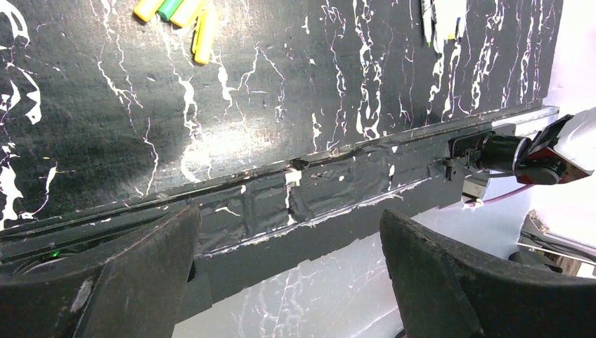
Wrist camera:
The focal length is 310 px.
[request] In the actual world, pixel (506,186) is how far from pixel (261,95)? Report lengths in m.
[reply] Approximately 0.576 metres.
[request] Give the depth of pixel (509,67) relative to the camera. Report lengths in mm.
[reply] 521 millimetres, roughly.
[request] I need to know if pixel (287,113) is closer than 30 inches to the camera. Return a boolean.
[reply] True
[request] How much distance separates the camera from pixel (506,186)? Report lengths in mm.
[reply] Pixel (506,186) sits about 613 millimetres away.
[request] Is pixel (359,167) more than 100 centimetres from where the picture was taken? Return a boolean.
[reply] False
